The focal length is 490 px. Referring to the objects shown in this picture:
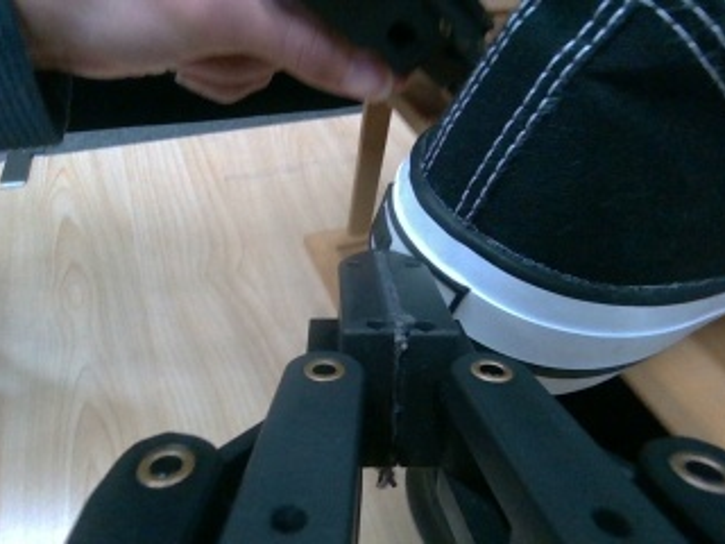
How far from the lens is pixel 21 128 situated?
16.5 cm

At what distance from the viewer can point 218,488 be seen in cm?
5.8

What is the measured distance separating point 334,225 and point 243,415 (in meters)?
0.19

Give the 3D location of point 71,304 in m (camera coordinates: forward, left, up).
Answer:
(0.342, 0.211, -0.024)

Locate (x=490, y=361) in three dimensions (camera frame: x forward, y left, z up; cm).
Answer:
(7.8, -2.0, -1.4)

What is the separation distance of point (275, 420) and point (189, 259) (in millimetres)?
348

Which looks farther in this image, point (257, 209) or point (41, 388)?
point (257, 209)

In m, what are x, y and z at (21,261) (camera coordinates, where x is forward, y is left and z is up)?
(0.361, 0.263, 0.008)

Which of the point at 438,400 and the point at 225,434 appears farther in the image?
the point at 225,434

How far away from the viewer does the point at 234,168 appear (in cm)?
47.3

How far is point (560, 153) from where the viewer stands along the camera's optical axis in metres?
0.12

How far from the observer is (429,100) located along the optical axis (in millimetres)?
204

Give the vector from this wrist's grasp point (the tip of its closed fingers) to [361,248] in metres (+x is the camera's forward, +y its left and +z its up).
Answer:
(0.297, 0.003, 0.026)

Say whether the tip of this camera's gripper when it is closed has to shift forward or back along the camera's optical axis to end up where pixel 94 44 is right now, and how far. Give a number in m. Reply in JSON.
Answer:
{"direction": "forward", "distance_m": 0.045}

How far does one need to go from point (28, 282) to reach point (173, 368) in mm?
138

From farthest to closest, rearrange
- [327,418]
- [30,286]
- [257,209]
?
[257,209]
[30,286]
[327,418]

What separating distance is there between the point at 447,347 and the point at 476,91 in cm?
8.2

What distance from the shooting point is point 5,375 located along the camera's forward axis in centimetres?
30.0

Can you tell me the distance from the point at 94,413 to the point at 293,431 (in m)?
0.29

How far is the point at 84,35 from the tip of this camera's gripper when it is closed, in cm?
13.2

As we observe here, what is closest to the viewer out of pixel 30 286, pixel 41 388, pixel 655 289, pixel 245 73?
pixel 655 289

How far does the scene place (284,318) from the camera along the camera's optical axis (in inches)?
14.20

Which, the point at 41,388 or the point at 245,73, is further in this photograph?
the point at 41,388

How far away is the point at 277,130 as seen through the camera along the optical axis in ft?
1.73

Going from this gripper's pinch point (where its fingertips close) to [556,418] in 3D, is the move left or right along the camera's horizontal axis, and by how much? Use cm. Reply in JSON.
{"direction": "right", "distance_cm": 2.4}

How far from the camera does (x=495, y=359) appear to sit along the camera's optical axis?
0.08m

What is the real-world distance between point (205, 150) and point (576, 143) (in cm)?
43.1
